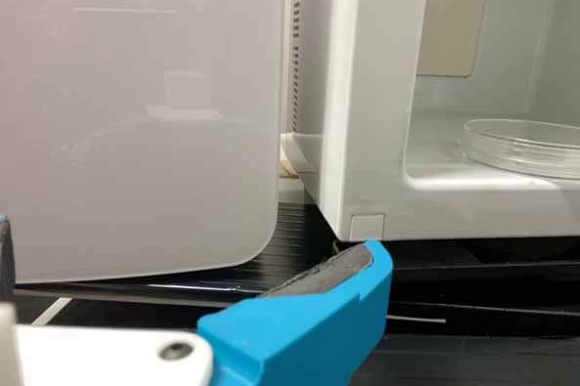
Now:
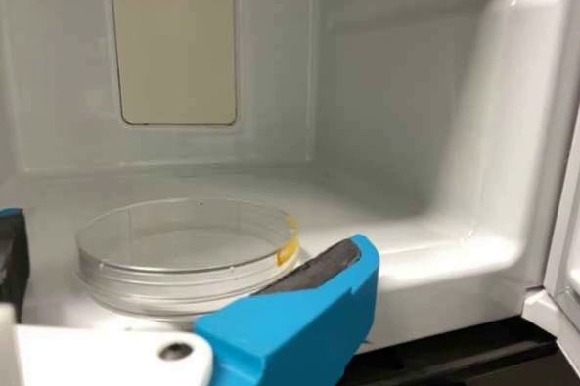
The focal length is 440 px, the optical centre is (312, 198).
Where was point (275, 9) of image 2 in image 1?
out of view
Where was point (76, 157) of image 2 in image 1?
hidden
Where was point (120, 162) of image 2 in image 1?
hidden
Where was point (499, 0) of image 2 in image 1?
out of view
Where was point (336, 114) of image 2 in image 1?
[566, 70]
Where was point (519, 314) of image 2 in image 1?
out of view
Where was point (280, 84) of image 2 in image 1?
[513, 43]
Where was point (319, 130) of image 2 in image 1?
[541, 85]
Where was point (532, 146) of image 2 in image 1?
out of view
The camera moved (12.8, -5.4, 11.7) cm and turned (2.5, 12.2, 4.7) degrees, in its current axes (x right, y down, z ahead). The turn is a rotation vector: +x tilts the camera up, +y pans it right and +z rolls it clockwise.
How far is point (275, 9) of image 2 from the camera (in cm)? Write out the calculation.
Match in image 1: out of view, so can't triangulate
Depth by eye: about 38.9 cm
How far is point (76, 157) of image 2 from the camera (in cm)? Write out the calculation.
Match in image 1: hidden, so can't triangulate
Depth by eye: about 38.2 cm
